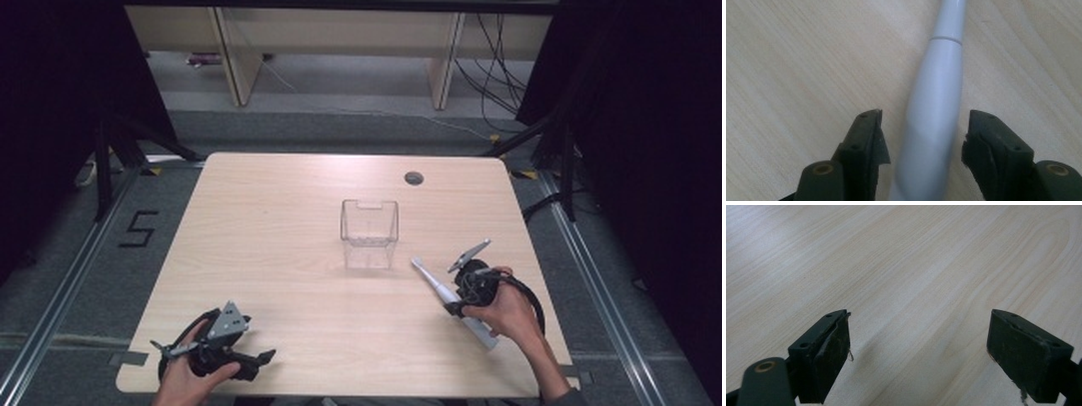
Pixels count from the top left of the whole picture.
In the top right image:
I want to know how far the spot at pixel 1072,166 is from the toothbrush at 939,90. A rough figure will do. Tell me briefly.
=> Close to 10 cm.
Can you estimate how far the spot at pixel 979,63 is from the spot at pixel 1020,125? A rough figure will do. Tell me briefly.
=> I'd say 4 cm.
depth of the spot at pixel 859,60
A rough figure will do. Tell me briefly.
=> Looks like 13 cm.
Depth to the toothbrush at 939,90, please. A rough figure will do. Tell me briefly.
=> About 10 cm from the camera.
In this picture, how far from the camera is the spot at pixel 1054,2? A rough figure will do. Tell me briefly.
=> It's 14 cm away.
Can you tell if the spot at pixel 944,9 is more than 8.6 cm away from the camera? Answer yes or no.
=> yes
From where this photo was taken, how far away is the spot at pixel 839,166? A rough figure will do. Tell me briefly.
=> That's 7 cm.
